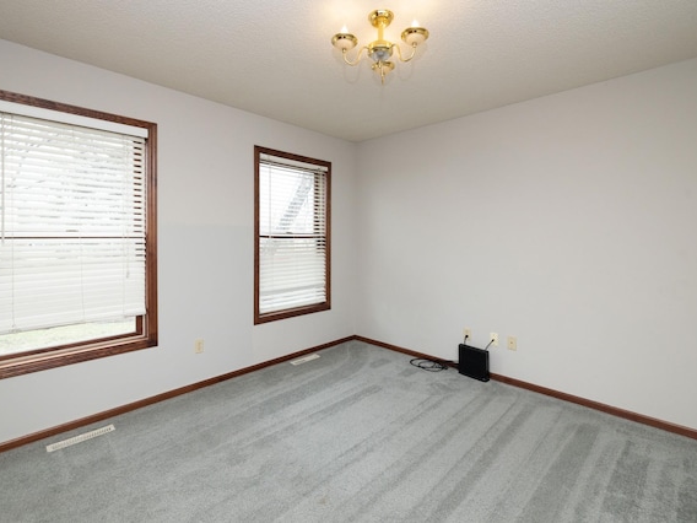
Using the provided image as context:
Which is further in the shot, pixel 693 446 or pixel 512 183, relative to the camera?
pixel 512 183

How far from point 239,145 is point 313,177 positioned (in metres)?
1.03

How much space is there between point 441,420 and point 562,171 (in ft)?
7.29

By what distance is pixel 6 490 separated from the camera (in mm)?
1837

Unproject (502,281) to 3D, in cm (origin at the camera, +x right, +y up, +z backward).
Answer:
(143, -19, -332)

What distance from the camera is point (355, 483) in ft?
6.39

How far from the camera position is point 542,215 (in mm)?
3068

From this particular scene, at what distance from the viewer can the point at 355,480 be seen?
1.97 m

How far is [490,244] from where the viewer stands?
339cm

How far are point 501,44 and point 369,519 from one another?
2741 millimetres

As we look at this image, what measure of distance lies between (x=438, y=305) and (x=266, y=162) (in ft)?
7.67

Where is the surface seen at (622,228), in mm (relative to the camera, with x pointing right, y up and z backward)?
(2046, 243, -2686)

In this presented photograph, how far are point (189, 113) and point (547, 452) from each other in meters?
3.64

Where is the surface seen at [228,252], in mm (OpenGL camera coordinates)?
(-1120, 86, -3291)

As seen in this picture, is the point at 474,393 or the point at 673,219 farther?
the point at 474,393

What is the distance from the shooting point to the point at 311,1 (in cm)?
181

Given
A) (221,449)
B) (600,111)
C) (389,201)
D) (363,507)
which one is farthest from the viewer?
(389,201)

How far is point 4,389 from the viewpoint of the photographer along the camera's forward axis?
219cm

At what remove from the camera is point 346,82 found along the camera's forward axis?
9.02 feet

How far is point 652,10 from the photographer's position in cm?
188

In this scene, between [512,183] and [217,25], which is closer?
[217,25]

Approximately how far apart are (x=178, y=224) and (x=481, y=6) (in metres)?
2.58

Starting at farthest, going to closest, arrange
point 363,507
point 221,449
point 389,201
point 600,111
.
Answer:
point 389,201 > point 600,111 > point 221,449 > point 363,507
